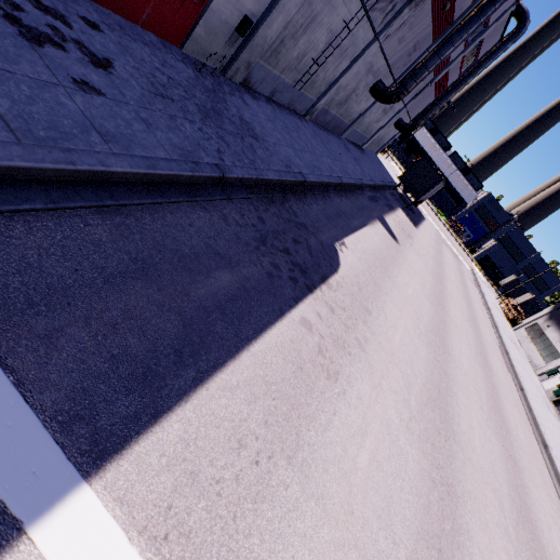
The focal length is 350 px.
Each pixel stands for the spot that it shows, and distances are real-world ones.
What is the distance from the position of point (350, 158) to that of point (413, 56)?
7.45m

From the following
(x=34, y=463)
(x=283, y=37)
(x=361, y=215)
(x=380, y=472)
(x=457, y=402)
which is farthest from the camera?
(x=361, y=215)

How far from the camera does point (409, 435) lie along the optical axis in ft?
23.0

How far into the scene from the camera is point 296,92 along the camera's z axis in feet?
54.4

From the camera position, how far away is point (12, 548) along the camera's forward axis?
7.54ft

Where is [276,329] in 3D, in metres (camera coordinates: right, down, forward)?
(-0.06, 0.85, 5.90)

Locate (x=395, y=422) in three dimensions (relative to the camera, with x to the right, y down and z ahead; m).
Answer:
(2.37, 2.92, 6.93)

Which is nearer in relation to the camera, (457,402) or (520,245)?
(457,402)

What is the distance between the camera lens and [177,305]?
4630 mm

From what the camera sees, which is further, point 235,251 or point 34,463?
point 235,251

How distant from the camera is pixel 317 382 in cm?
583

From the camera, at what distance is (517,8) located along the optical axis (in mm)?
28350

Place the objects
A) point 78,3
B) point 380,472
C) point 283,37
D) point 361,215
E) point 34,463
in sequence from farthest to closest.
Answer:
point 361,215, point 283,37, point 78,3, point 380,472, point 34,463

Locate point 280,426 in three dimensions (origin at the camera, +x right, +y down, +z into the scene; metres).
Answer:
(0.01, 1.99, 4.63)

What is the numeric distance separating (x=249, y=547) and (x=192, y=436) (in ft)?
3.95

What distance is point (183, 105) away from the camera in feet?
26.3

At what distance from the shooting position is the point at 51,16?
618 cm

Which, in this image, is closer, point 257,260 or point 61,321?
point 61,321

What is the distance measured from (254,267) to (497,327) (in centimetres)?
2914

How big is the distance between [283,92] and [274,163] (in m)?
7.44

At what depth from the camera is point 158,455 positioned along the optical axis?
330cm

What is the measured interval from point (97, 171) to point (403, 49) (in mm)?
22010

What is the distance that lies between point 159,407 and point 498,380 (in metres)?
18.8
